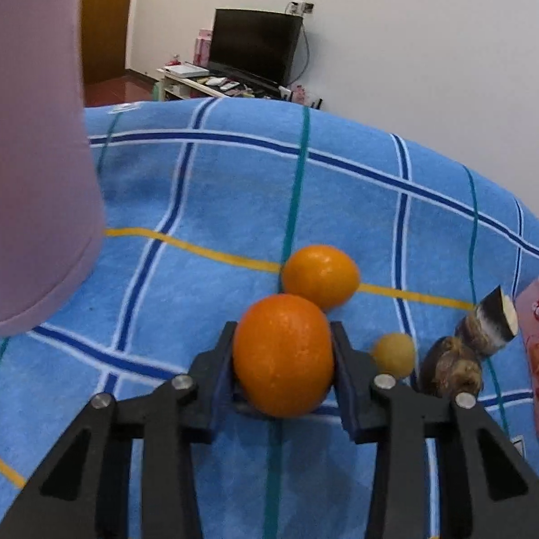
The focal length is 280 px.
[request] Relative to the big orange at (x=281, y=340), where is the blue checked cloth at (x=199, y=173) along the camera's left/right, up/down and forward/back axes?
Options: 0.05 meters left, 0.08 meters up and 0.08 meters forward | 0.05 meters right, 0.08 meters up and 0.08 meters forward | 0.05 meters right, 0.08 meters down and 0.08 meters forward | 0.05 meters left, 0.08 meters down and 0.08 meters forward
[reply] 0.05 meters left, 0.08 meters up and 0.08 meters forward
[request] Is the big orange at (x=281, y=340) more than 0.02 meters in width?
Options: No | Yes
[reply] Yes
